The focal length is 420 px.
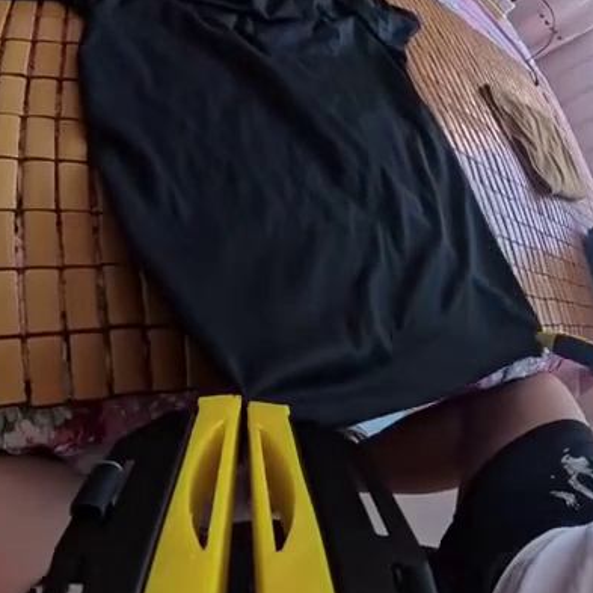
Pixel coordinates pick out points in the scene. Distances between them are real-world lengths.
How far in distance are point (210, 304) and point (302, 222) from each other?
0.347ft

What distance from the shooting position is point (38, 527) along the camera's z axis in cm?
16.0

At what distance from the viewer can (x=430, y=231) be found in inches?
16.09

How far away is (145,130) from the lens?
272 mm

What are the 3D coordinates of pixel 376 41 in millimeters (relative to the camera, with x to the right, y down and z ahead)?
(105, -329, 501)

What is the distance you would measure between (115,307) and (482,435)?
45.1cm

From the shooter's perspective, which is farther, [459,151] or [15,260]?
[459,151]

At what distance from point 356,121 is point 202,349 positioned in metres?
0.291

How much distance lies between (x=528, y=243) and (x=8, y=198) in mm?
628

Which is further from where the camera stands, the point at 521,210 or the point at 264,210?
the point at 521,210

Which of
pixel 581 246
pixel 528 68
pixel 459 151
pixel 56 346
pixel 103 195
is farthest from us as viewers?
pixel 528 68

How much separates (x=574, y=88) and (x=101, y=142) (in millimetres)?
1980

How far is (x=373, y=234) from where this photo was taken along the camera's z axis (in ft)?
1.186

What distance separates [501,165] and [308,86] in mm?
387

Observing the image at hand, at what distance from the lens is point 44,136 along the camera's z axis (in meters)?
0.238

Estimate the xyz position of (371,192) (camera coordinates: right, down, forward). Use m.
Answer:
(0.067, -0.094, 0.379)

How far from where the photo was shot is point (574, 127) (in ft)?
5.054

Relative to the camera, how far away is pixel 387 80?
0.484 meters

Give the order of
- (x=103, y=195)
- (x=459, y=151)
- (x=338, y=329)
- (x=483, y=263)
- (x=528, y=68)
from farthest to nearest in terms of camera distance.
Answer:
(x=528, y=68) → (x=459, y=151) → (x=483, y=263) → (x=338, y=329) → (x=103, y=195)

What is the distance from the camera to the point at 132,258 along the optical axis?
24.2 centimetres

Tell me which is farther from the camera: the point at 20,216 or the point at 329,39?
the point at 329,39

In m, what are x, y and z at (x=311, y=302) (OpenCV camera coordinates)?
(0.011, 0.004, 0.297)

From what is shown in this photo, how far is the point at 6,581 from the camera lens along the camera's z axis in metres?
0.127
